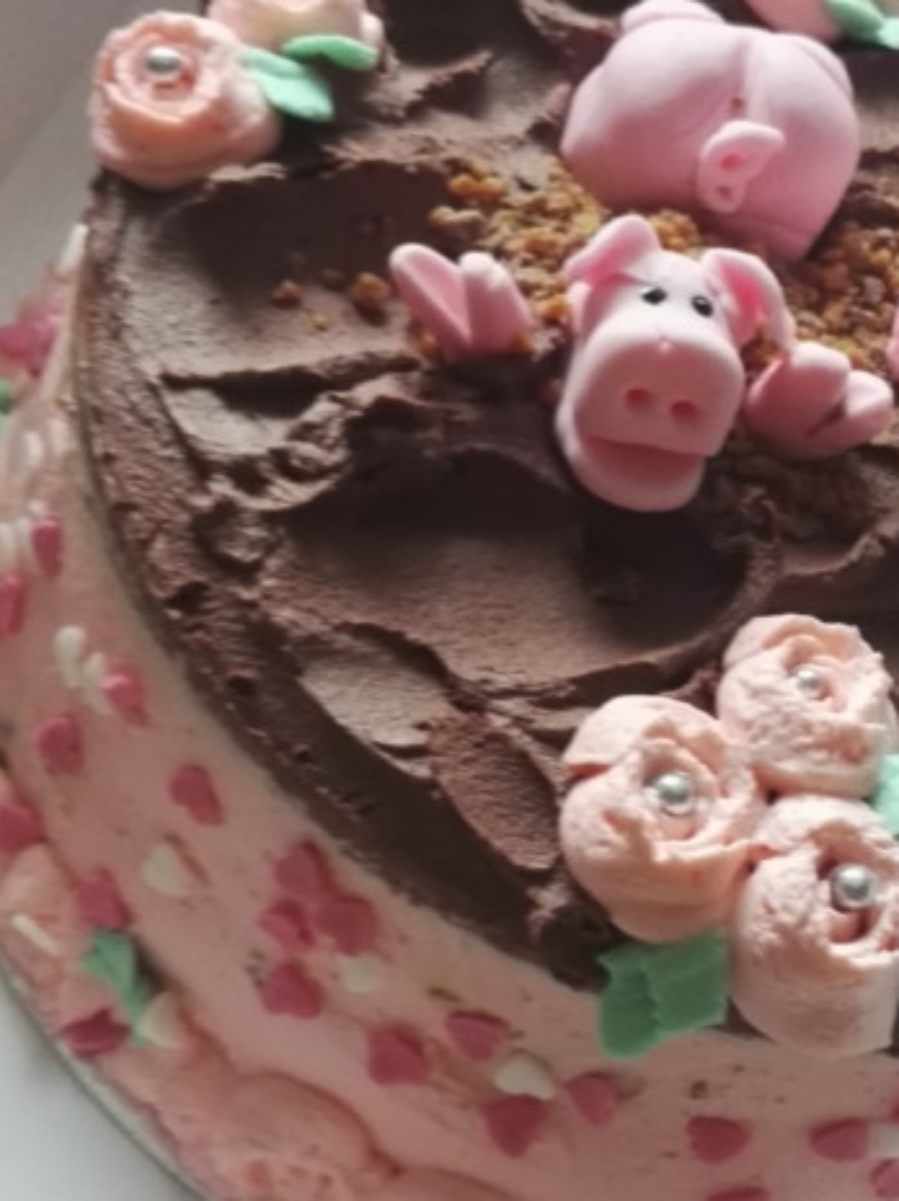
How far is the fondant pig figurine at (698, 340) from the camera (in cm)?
27.6
